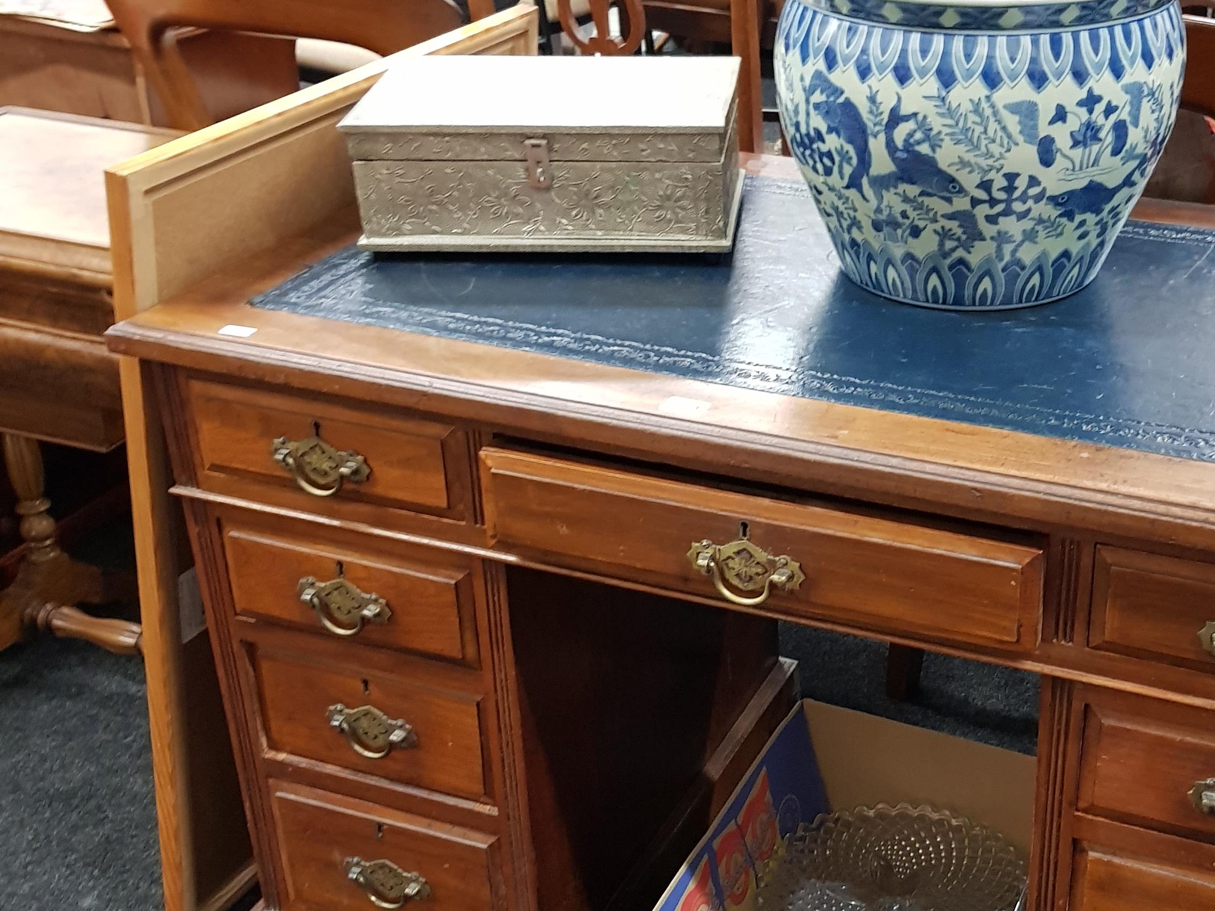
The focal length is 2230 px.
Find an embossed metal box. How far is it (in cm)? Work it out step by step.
Position in the image: (549, 157)
Endpoints: (354, 157), (735, 157)
Span in the image = 735 - 354 = 381 px
True span ≈ 31.9 cm
Distance = focal length × true span / span in the image = 2230 × 31.9 / 381 = 186.7 cm
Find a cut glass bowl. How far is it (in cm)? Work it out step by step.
Position in the image: (893, 897)
Endpoints: (761, 908), (1025, 886)
Span in the image = √((1025 - 761)² + (908 - 886)²) = 265 px
True span ≈ 25.6 cm
Distance = focal length × true span / span in the image = 2230 × 25.6 / 265 = 215.4 cm
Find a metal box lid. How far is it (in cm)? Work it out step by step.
Position in the image: (551, 111)
Endpoints: (339, 124), (732, 107)
Span in the image = √((732 - 339)² + (124 - 107)²) = 393 px
True span ≈ 33.1 cm
Distance = focal length × true span / span in the image = 2230 × 33.1 / 393 = 187.8 cm
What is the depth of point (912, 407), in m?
1.676
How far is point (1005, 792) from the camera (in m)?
2.226
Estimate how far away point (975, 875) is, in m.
2.181
